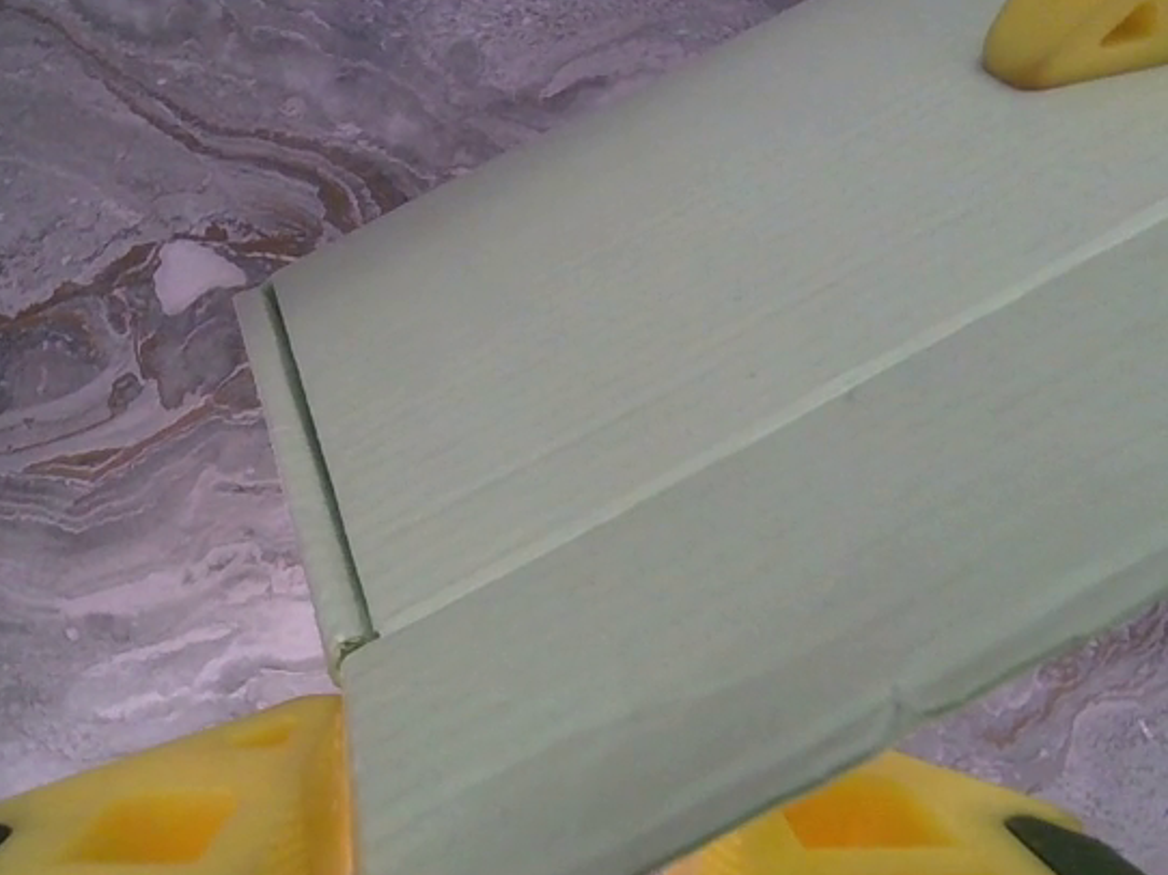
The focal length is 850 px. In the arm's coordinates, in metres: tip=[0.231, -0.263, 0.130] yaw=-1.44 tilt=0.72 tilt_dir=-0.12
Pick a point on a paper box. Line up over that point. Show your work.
Paper box: pixel (725, 432)
Going straight down, the gripper lands at: (500, 739)
Error right in the picture ≈ 0.021 m
Error up in the picture ≈ 0.031 m
Picture right, in the arm's axes = (cos(yaw), sin(yaw)) = (cos(-1.44), sin(-1.44)) = (0.130, -0.991)
Picture up, in the arm's axes = (-sin(yaw), cos(yaw)) = (0.991, 0.130)
Move = error right · picture right + error up · picture up = 0.021 · (0.130, -0.991) + 0.031 · (0.991, 0.130) = (0.033, -0.017) m
New position = tip + move = (0.231, -0.263) + (0.033, -0.017) = (0.264, -0.280) m
Length of the move = √(0.033² + (-0.017)²) = 0.037 m
Lined up to begin with (within 0.02 m)? 0.037 ≥ 0.02, so no
